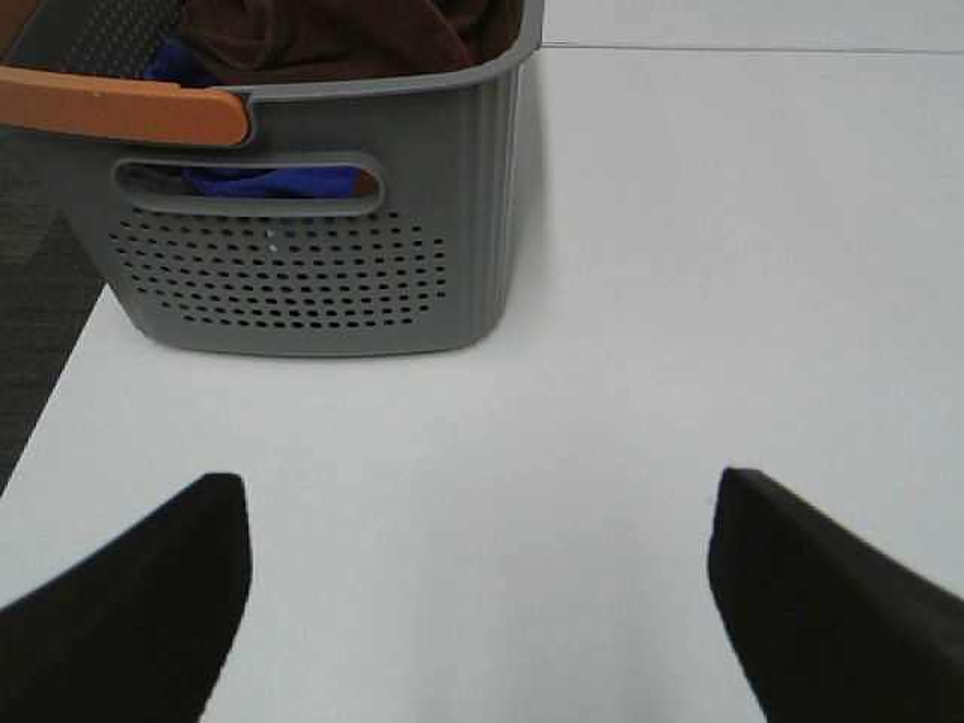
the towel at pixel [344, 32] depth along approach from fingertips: 17.0 inches
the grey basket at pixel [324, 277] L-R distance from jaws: 3.0 inches left
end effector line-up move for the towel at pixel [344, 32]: 3.3 inches left and 3.2 inches up
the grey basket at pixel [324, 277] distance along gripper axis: 10.8 inches
